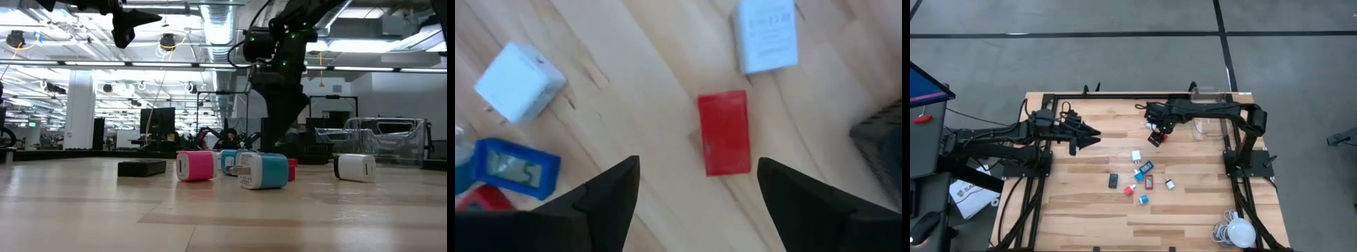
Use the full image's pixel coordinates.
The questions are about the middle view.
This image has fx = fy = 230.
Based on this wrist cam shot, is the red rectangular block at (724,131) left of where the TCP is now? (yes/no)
no
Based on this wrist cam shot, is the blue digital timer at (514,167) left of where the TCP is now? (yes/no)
yes
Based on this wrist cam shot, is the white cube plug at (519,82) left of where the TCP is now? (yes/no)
yes
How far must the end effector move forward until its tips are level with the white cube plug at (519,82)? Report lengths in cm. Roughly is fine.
6 centimeters
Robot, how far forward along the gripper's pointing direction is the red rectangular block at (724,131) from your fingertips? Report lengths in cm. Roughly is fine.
5 centimeters
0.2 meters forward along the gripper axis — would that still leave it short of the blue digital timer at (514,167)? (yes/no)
no
